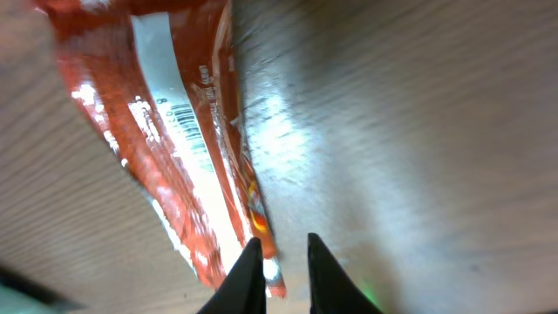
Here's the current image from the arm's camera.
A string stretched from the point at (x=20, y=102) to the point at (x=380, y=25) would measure 4.8 inches.
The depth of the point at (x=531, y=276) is 8.1 inches.
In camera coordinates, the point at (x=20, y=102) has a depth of 3.8 inches.
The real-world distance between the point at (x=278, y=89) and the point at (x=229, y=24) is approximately 1.0 inches.
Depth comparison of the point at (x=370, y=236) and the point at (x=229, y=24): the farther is the point at (x=370, y=236).
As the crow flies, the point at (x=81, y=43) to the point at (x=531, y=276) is 11.8 inches.
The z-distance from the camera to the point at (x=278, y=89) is 3.8 inches.
